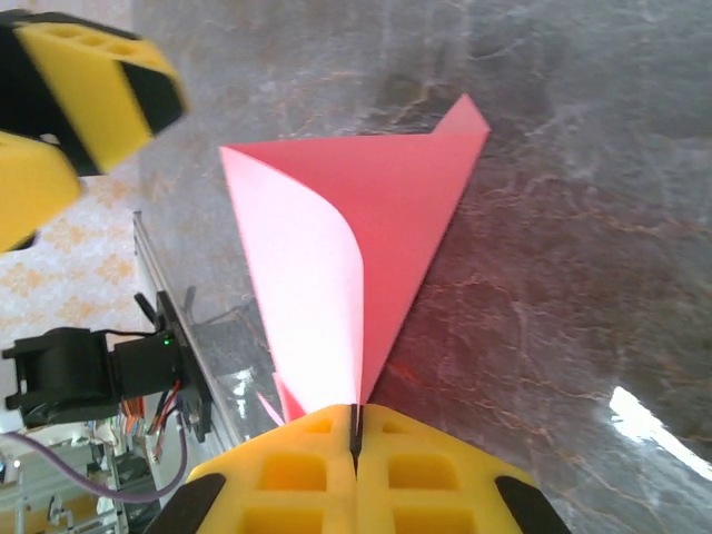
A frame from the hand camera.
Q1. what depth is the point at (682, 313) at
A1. about 8.3 centimetres

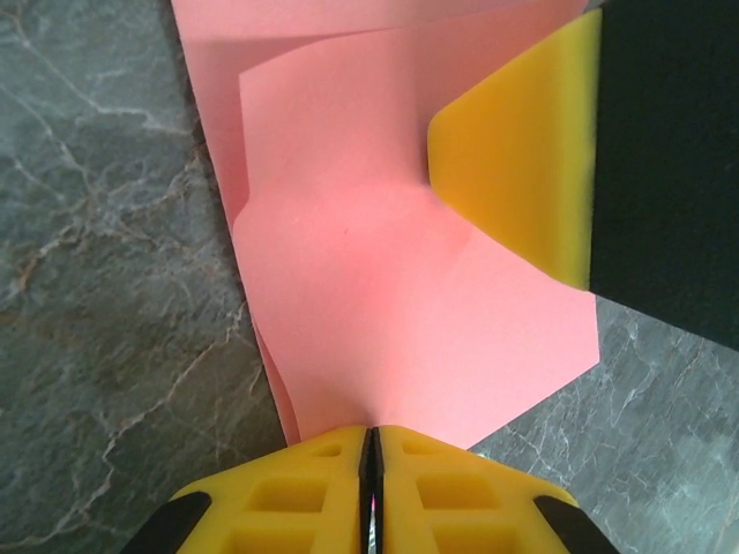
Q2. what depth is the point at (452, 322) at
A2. about 10.1 centimetres

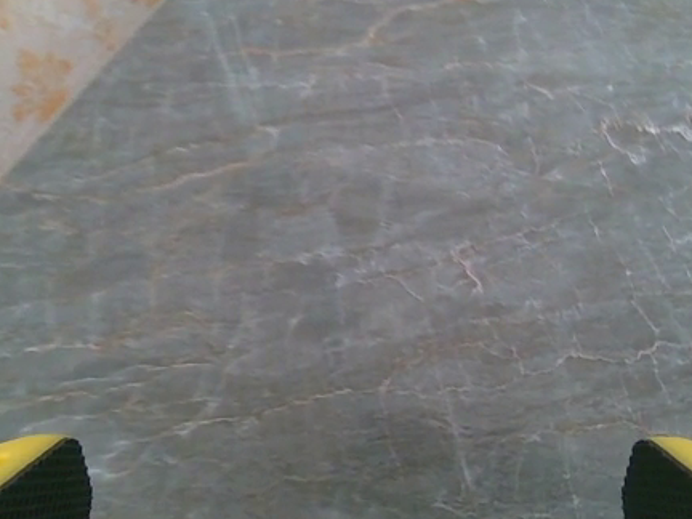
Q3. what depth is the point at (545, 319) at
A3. about 20.5 centimetres

